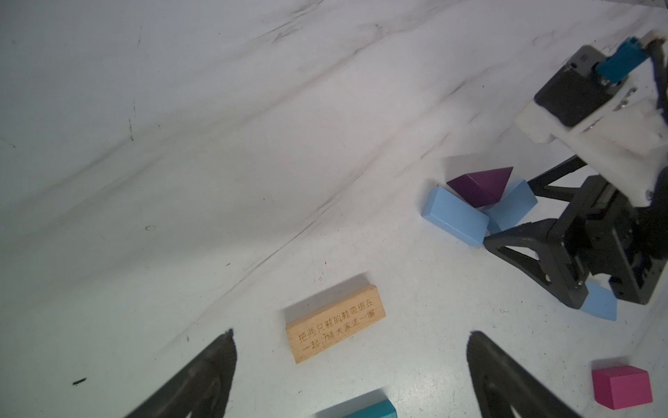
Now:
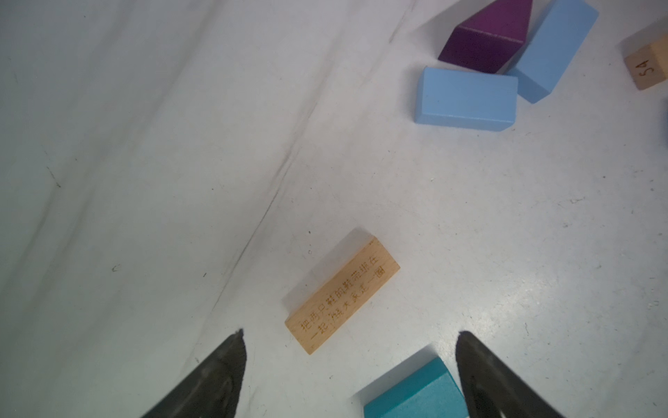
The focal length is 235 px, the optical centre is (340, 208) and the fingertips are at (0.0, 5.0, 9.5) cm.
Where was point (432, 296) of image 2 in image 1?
[397, 347]
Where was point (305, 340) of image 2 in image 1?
[297, 350]
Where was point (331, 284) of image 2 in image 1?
[332, 310]
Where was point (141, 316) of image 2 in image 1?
[153, 279]
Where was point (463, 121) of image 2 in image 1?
[452, 230]
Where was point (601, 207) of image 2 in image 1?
[516, 322]
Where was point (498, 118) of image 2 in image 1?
[472, 237]
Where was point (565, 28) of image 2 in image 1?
[520, 202]
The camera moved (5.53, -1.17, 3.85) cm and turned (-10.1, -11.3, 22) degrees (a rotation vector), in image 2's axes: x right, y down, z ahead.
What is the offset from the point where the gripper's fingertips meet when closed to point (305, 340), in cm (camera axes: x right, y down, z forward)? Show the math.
Match in image 1: (297, 350)
Lens distortion: small
Corrected for the turn = (297, 350) rotated by (10.1, 11.3, -22) degrees = (389, 296)
Shift in x = 389 − 305 = 84 px
Pixels from centre = 389 − 340 = 49 px
Depth = (focal length × move right − pixels from centre × move ahead) ÷ shift = (235 × 5.53 − 49 × 3.85) ÷ 84 = (1299.55 − 188.65) ÷ 84 = 1110.9 ÷ 84 = 13.2 cm
Right of the camera ≈ -2.0 cm
Down from the camera ≈ 7.0 cm
Offset = (right, down, depth) − fingertips = (-2.0, 7.0, 13.2) − (0.0, 5.0, 9.5) = (-2.0, 2.0, 3.7) cm
Between the fingers? no
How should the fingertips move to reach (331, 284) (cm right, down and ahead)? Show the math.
Match in image 1: (332, 310)
Lens distortion: small
Corrected for the turn = (332, 310) rotated by (10.1, 11.3, -22) degrees = (407, 254)
Shift in x = 407 − 331 = 76 px
Pixels from centre = 407 − 340 = 67 px
Depth = (focal length × move right − pixels from centre × move ahead) ÷ shift = (235 × 5.53 − 67 × 3.85) ÷ 76 = (1299.55 − 257.95) ÷ 76 = 1041.6 ÷ 76 = 13.7 cm
Right of the camera ≈ -0.5 cm
Down from the camera ≈ 4.2 cm
Offset = (right, down, depth) − fingertips = (-0.5, 4.2, 13.7) − (0.0, 5.0, 9.5) = (-0.5, -0.8, 4.2) cm
Between the fingers? no
